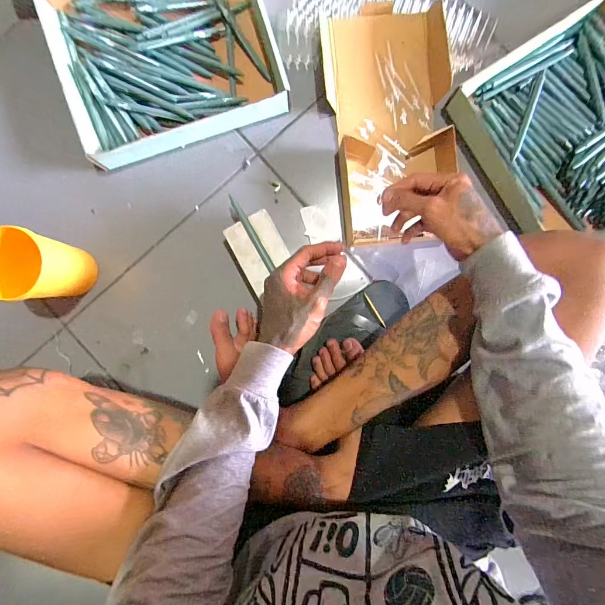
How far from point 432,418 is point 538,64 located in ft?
1.750

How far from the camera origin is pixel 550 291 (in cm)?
30.4

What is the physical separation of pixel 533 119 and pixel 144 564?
28.41 inches

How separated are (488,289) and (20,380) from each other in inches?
17.22

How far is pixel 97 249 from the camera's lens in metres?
0.522

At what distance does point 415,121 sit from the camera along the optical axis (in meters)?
0.510

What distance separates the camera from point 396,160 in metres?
0.511

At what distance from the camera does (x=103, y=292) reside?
1.708 feet

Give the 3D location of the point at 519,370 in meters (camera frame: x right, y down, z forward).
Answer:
(0.205, 0.064, 0.313)

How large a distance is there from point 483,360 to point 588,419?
0.094 m

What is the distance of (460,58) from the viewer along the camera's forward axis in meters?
0.511

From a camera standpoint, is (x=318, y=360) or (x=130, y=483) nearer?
(x=130, y=483)

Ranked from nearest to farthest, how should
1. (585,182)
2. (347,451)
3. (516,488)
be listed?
1. (516,488)
2. (347,451)
3. (585,182)

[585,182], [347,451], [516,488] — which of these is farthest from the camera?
[585,182]

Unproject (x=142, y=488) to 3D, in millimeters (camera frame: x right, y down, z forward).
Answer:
(-153, 178, 323)

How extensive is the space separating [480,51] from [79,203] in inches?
26.10

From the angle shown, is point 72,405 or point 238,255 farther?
point 238,255

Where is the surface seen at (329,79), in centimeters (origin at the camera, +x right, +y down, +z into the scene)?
(4.2, -34.4, 50.9)

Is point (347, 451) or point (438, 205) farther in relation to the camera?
point (347, 451)

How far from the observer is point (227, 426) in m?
0.333

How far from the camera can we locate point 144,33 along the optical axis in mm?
485

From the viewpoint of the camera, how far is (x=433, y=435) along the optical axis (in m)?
0.412

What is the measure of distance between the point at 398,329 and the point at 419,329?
26mm
